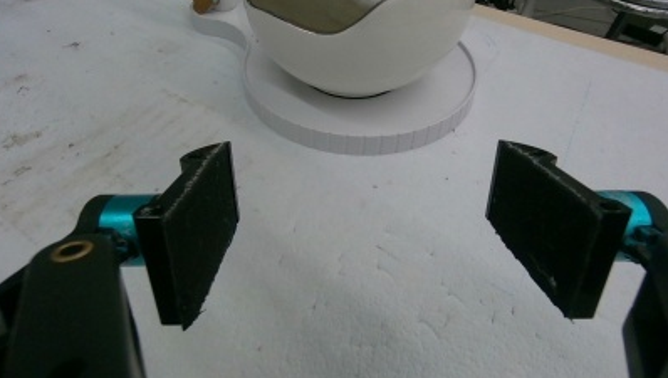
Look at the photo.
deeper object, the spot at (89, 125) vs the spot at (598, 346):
spot at (89, 125)
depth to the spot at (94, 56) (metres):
0.29
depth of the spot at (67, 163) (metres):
0.21
